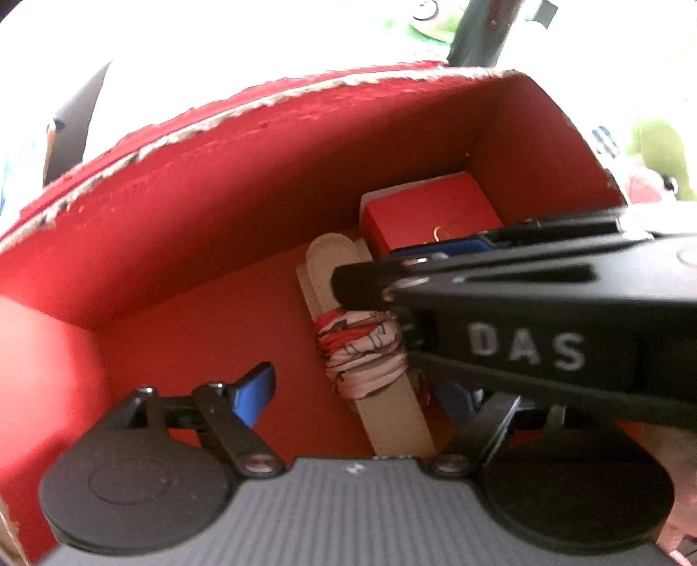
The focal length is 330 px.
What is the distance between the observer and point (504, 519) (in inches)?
1.67

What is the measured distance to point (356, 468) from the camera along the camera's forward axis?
0.060 metres

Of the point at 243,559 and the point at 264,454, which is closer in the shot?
the point at 243,559

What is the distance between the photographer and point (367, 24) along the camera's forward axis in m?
0.341

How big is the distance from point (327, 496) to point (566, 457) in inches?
2.05

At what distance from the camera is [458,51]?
1.143 ft

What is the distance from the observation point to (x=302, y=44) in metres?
0.319

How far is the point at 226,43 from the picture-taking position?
12.00 inches

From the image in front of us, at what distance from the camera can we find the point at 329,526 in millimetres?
44

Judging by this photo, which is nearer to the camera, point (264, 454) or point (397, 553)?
point (397, 553)

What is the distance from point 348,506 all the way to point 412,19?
543mm

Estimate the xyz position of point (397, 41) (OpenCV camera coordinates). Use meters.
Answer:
(0.055, -0.339, 0.344)

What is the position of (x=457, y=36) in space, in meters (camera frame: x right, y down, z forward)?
(0.141, -0.360, 0.339)

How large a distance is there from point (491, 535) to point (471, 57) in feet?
1.611

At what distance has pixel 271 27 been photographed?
0.314 m

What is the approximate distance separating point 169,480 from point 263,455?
0.074 feet

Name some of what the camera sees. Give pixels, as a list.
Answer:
- red cardboard box (209, 192)
- patterned scarf (362, 348)
